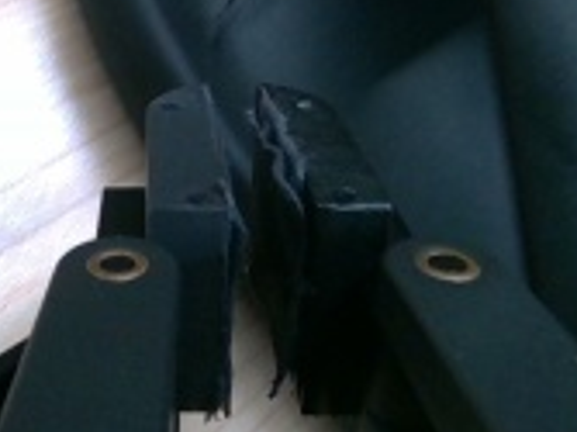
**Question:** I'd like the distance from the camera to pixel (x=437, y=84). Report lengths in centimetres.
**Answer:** 15.4 cm

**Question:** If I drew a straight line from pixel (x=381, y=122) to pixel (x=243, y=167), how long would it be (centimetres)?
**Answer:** 4.1 cm

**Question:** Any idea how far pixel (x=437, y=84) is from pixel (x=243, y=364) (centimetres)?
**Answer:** 6.6 cm

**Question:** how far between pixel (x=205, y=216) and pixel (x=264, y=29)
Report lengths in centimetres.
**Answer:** 7.1 cm

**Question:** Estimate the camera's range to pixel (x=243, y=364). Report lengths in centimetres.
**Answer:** 14.1 cm

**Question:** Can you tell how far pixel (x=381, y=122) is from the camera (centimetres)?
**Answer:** 14.4 cm

